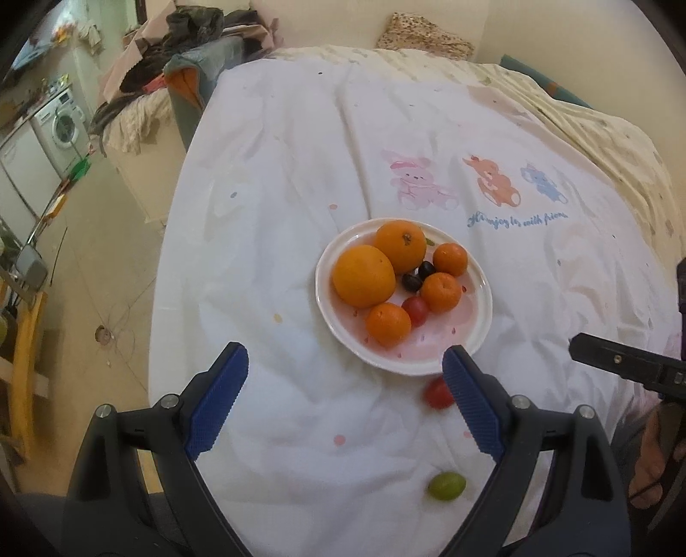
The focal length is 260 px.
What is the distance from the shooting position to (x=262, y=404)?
19.7cm

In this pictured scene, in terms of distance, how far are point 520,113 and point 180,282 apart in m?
0.993

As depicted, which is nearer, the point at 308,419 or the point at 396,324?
the point at 308,419

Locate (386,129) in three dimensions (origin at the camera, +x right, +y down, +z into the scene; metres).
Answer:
(0.084, -0.292, 0.467)

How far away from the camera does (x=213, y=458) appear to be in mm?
163

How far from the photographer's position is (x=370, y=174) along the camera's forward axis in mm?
385

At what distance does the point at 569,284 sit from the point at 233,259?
0.472m

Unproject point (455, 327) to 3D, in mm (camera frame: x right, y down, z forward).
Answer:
(121, 57, 268)

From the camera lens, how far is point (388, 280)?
0.252 metres

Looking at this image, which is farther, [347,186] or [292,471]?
[347,186]

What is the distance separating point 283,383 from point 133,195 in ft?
2.893

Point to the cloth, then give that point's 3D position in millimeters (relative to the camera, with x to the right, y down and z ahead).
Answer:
[429, 142], at (170, -267, 463)

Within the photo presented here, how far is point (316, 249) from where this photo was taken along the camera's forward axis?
0.989ft

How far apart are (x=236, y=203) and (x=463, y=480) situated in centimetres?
38.6

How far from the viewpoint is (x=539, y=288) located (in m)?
0.296

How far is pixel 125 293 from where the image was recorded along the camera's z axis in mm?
762

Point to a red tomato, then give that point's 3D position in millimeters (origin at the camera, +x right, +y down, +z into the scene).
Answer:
(437, 393), at (85, 108, 214)

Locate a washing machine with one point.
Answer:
[64, 124]

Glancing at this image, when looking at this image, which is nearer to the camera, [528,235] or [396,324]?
[396,324]

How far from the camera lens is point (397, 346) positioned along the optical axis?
0.253 meters

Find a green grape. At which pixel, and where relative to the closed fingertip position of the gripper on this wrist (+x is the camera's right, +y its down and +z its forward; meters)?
(446, 485), offset (0.086, 0.142, 0.026)
